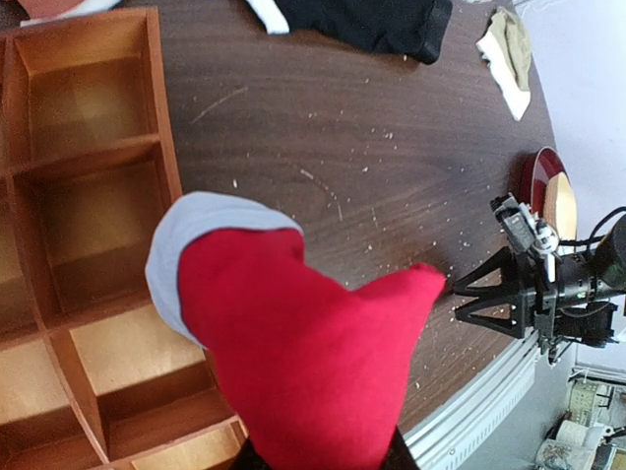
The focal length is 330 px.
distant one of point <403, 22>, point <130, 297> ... point <403, 22>
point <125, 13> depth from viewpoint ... 14.5 cm
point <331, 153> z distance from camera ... 27.4 cm
